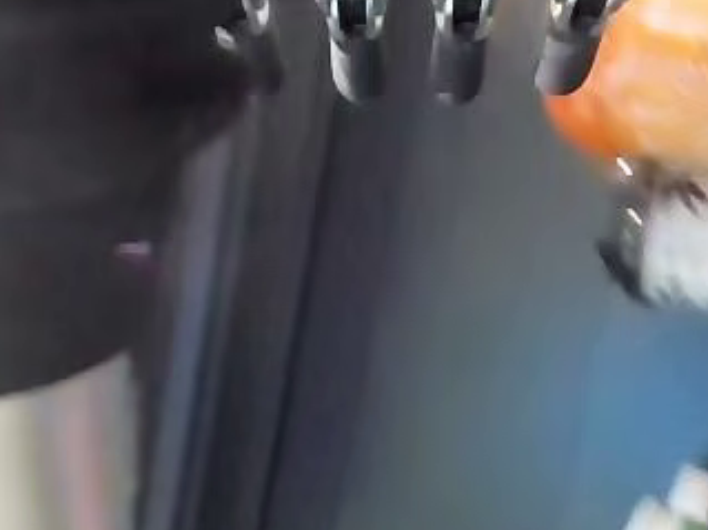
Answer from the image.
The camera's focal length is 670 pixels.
Checking: how far is the point at (21,457) from my camera right now?
Options: 19 centimeters | 9 centimeters
9 centimeters

Estimate how far from the lens the point at (127,216) is.
Options: 2 centimeters | 3 centimeters | 15 centimeters | 7 centimeters
7 centimeters

Which is at a greater distance from the camera, the point at (36,497) or the point at (78,165)?
Options: the point at (36,497) | the point at (78,165)
the point at (36,497)

Now find how far the point at (36,497) is from the point at (78,165).
Options: 6 centimeters | 3 centimeters
6 centimeters

